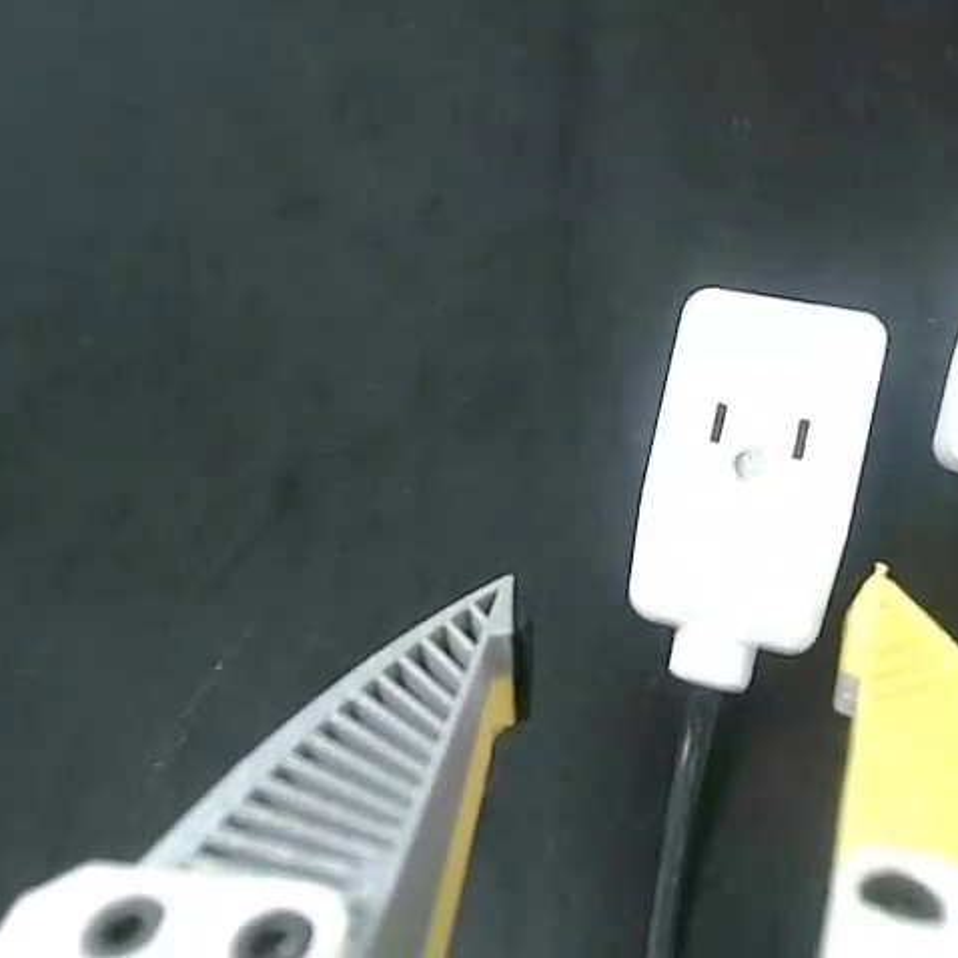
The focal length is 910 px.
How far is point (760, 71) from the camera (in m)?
0.154
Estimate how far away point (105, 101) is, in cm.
17.9
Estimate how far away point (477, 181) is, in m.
0.162
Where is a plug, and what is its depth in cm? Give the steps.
Position in the image: (758, 451)
Edge pixels: (709, 687), (788, 300)
Size in pixels = sqrt((788 - 709)^2 + (687 - 300)^2) = 395 px
Physical size: about 5.7 cm
Distance = focal length * physical size / size in pixels = 910 * 5.7 / 395 = 13.1 cm
